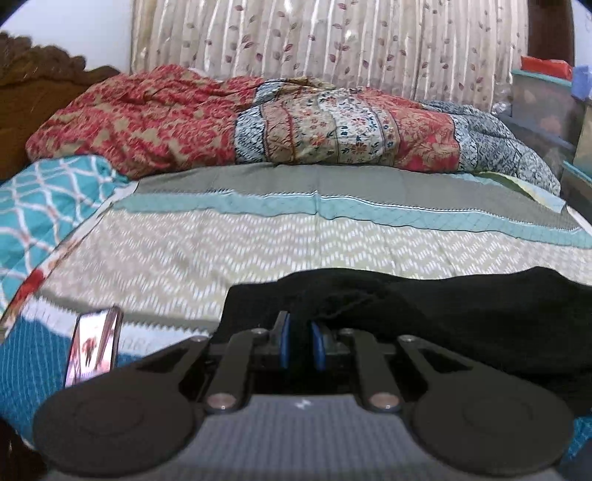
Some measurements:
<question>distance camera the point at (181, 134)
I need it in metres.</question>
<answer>About 0.624 metres.</answer>
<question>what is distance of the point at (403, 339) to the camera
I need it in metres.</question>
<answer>About 0.093 metres.</answer>
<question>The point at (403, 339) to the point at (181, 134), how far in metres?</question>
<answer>About 0.727 metres.</answer>
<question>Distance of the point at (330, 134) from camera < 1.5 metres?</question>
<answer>Yep.</answer>
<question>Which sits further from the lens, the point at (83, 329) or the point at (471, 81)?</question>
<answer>The point at (471, 81).</answer>
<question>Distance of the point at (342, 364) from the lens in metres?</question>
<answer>About 0.089 metres.</answer>
